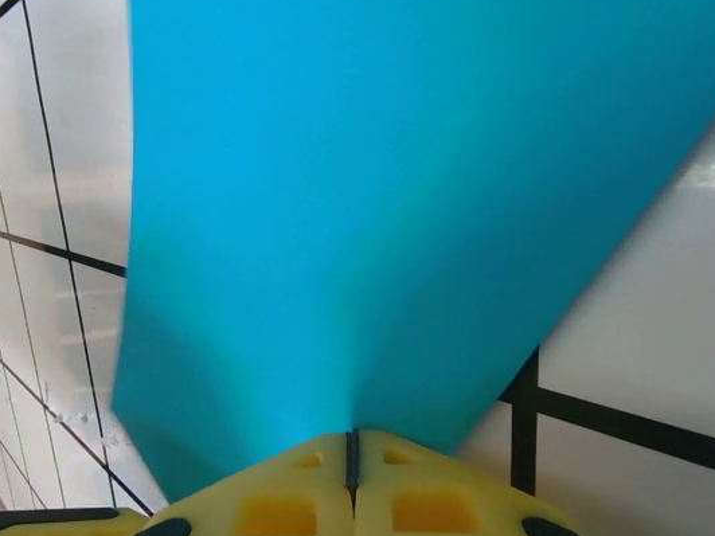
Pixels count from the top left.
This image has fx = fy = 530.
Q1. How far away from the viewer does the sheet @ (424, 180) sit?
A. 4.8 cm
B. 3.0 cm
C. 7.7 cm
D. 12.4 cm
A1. C.

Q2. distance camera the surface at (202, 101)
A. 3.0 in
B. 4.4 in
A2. B.

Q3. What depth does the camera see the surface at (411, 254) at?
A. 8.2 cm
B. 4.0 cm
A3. A.

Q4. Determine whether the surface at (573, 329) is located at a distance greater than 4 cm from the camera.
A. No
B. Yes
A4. B.

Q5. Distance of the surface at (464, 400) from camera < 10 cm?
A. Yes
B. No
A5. A.

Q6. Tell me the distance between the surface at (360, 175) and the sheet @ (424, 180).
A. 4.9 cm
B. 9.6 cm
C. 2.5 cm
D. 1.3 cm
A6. D.

